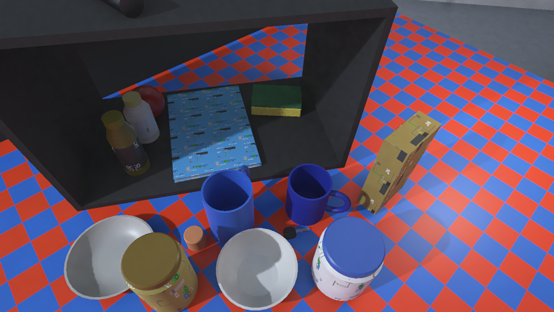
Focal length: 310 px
Determine whether the sponge at (276, 100) is positioned farther from the camera than the mug at (226, 198). Reply YES or NO.

YES.

Work out whether the key at (292, 232) or the spot at (328, 109) is the more distant one.

The spot at (328, 109).

Is the bottle at (125, 143) out past 100 cm from the camera? Reply YES or NO.

NO.

